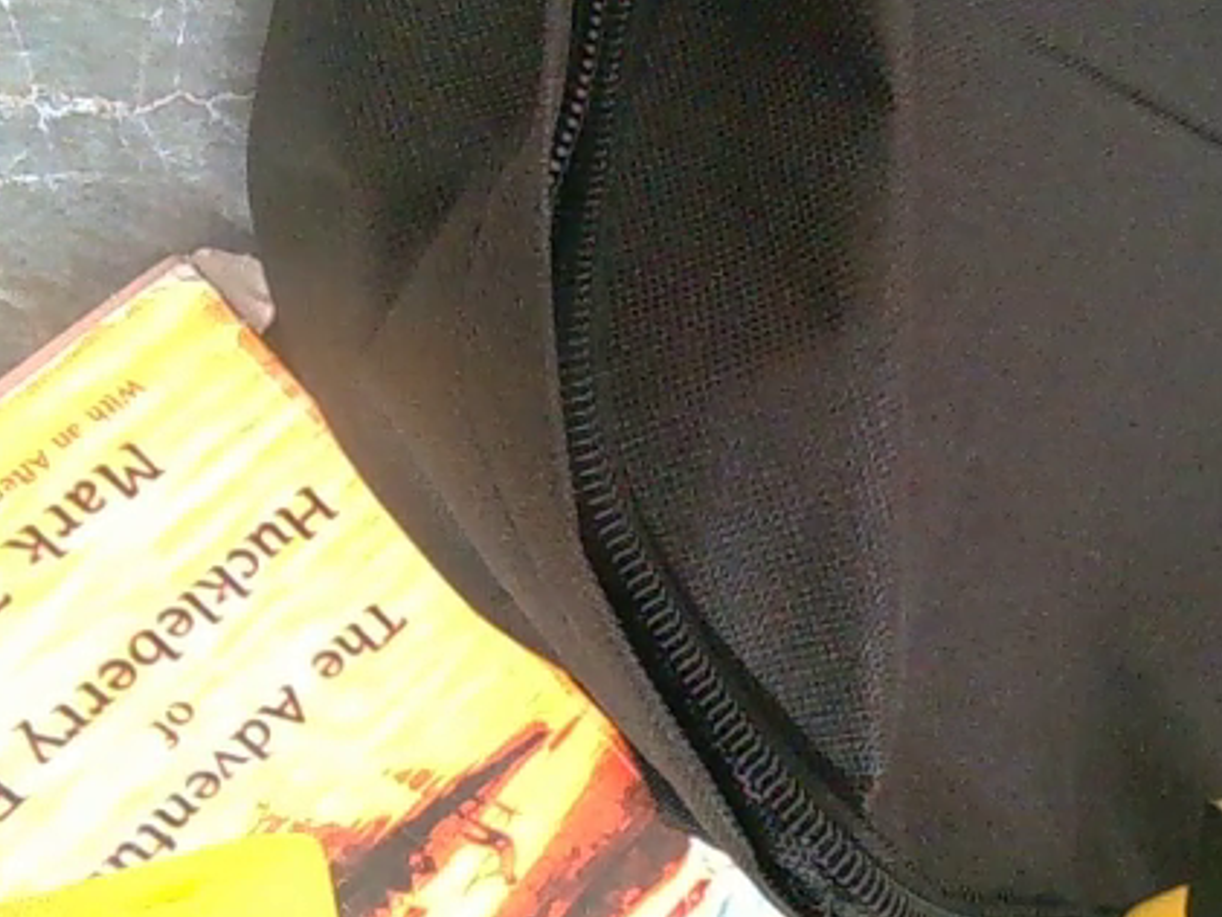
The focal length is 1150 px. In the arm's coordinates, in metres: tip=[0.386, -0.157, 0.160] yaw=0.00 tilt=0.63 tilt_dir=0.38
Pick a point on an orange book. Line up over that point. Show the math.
Orange book: at (134, 628)
Where the gripper would land: (355, 509)
Gap right in the image ≈ -0.036 m
Gap up in the image ≈ -0.013 m
Image right, in the arm's axes = (cos(yaw), sin(yaw)) = (cos(0.00), sin(0.00)) = (1.000, 0.000)
Image up, in the arm's axes = (-sin(yaw), cos(yaw)) = (0.000, 1.000)
Move = gap right × image right + gap up × image up = -0.036 × (1.000, 0.000) + (-0.013) × (0.000, 1.000) = (-0.036, -0.013) m
New position = tip + move = (0.386, -0.157) + (-0.036, -0.013) = (0.350, -0.170) m
Distance to move = √((-0.036)² + (-0.013)²) = 0.038 m
Lined up before moving (within 0.02 m)? 0.038 ≥ 0.02, so no
